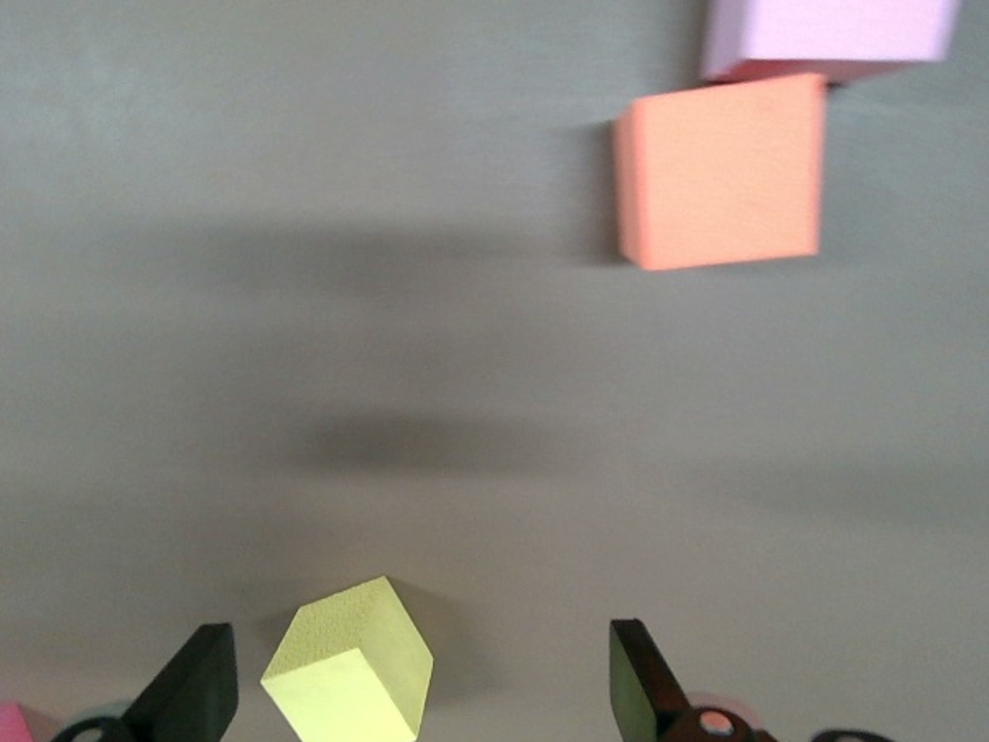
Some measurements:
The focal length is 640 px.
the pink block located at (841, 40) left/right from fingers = 135 mm to the right.
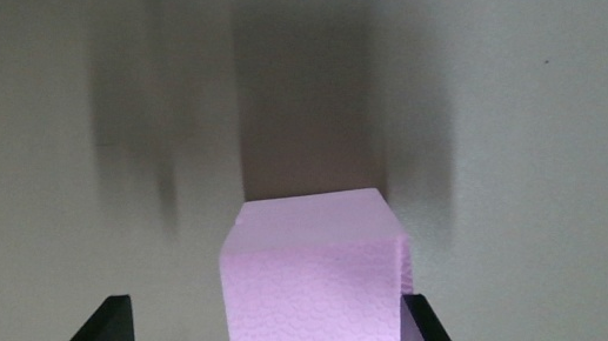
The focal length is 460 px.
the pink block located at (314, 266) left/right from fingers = 16 mm to the right.
